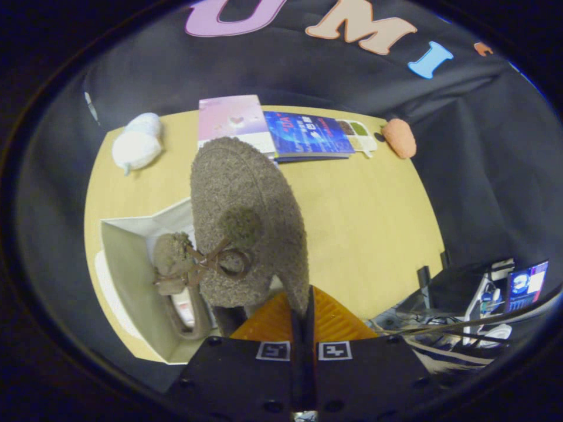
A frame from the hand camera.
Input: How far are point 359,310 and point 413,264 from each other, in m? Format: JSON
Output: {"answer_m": 0.249}
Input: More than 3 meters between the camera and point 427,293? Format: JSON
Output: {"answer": false}
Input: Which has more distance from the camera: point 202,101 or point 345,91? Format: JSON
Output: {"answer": "point 345,91"}
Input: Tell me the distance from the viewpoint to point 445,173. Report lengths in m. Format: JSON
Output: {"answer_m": 0.727}
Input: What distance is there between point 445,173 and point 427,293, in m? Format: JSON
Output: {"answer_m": 1.358}
